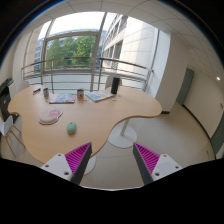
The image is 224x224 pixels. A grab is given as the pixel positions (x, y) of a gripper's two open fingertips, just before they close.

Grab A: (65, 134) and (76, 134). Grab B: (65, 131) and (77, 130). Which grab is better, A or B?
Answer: B

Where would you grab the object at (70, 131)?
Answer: [[66, 128], [77, 128]]

